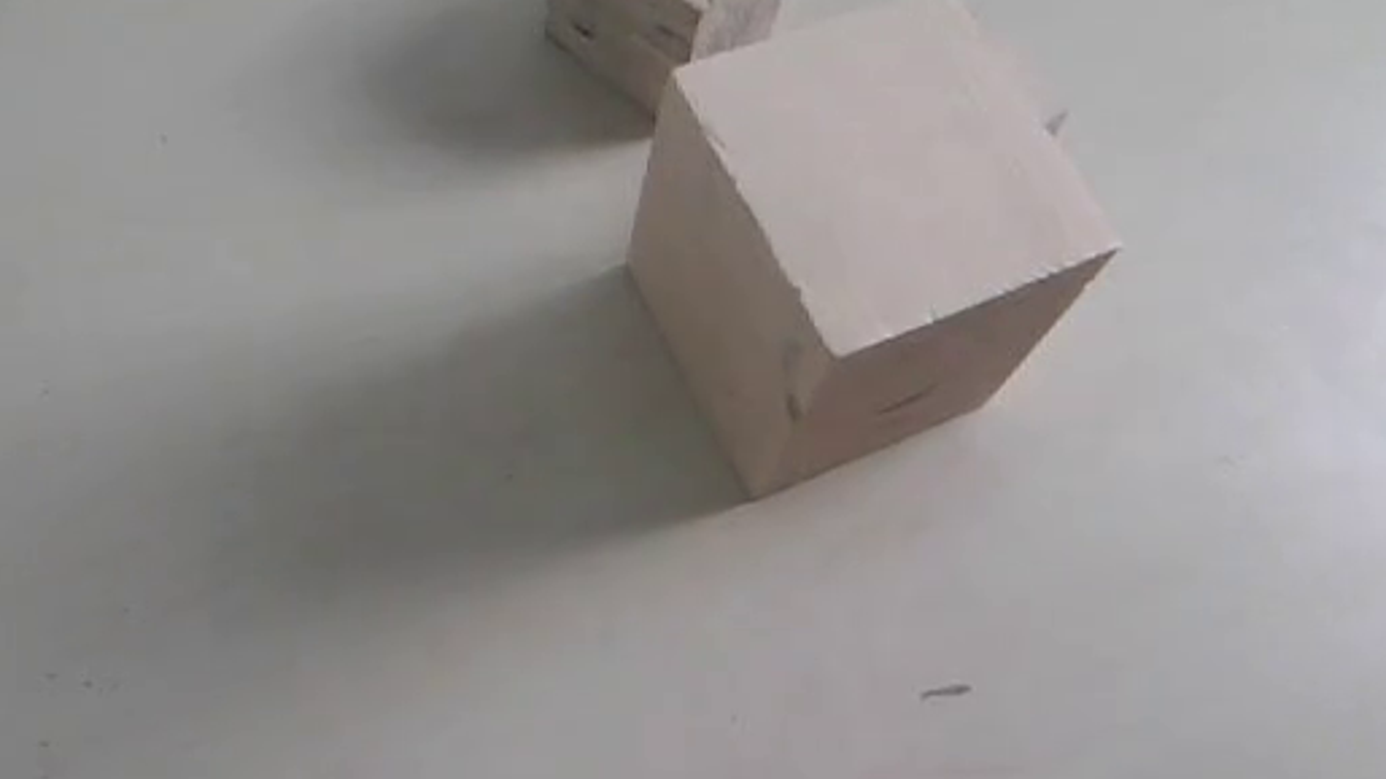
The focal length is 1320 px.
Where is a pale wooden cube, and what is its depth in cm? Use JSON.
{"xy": [866, 225], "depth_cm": 29.7}
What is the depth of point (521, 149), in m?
0.382
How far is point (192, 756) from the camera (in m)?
0.309
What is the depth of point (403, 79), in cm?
38.3
